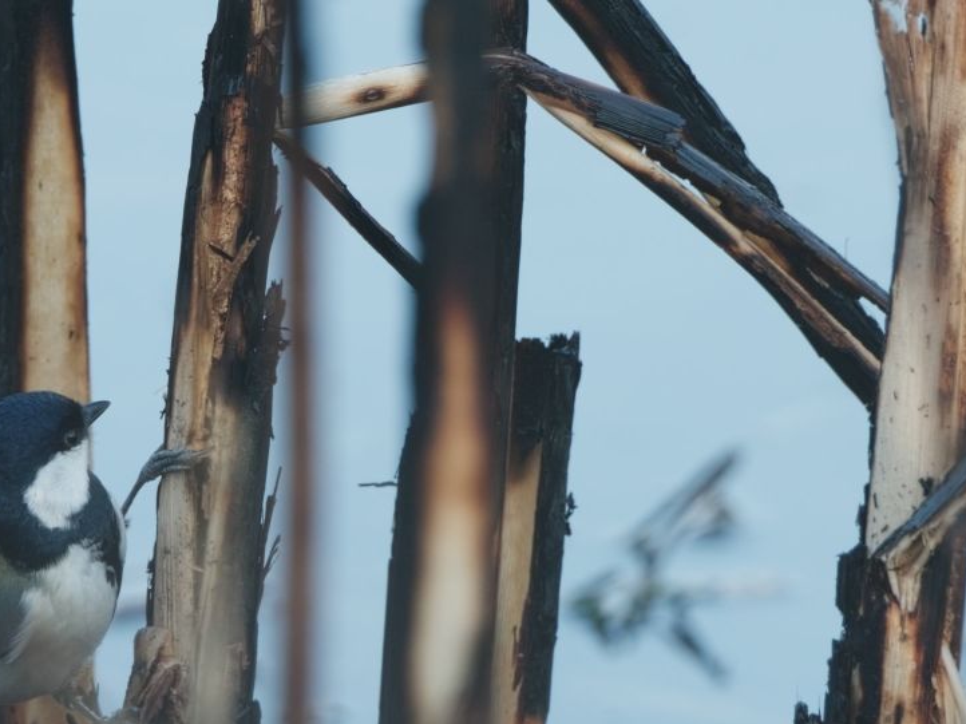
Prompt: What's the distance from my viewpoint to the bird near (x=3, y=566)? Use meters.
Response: 0.899 meters

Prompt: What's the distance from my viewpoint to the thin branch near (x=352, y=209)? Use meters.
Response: 0.646 meters

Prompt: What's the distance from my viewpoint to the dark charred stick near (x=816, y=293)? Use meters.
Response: 0.640 meters

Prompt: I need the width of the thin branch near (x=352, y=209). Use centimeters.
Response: 0.6 centimeters

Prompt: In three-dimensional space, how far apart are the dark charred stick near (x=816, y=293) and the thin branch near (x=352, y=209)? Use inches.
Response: 4.9 inches

